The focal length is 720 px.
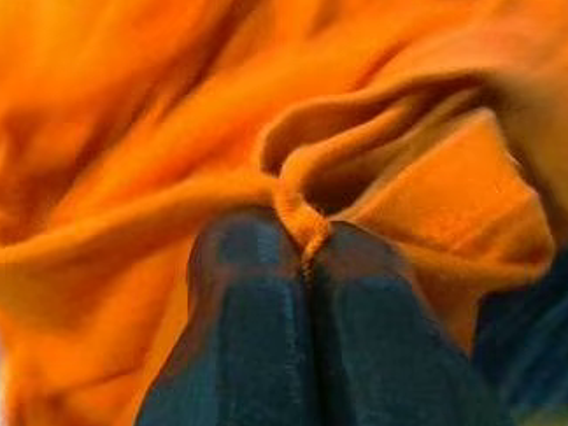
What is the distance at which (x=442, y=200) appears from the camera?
0.11m

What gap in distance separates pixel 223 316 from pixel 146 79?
10.5 centimetres

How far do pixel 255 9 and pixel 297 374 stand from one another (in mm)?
130

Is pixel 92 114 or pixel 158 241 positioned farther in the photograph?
pixel 92 114

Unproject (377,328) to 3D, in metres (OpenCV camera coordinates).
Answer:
(0.009, 0.011, 0.068)

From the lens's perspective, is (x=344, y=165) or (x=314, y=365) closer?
(x=314, y=365)

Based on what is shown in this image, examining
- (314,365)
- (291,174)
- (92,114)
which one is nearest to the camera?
(314,365)

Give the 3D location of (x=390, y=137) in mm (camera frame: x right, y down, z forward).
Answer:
(18, -13, 121)

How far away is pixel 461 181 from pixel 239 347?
2.40 inches

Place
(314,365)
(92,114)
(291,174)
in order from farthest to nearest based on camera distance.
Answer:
1. (92,114)
2. (291,174)
3. (314,365)

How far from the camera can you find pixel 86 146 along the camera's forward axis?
16.2cm

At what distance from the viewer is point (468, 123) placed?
0.397 feet

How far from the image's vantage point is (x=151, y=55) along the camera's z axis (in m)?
0.16

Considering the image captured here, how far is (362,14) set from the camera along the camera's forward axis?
0.17 meters

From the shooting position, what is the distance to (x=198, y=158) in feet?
0.46

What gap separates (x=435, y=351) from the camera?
2.61 inches

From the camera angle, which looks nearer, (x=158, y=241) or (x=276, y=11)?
(x=158, y=241)

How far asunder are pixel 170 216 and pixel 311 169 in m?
0.02

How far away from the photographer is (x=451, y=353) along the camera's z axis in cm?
6.7

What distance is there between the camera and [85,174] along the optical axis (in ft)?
0.53

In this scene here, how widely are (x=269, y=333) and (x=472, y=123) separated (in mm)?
68

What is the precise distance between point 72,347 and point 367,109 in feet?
0.22

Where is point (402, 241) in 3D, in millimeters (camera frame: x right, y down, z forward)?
(17, 4, 108)
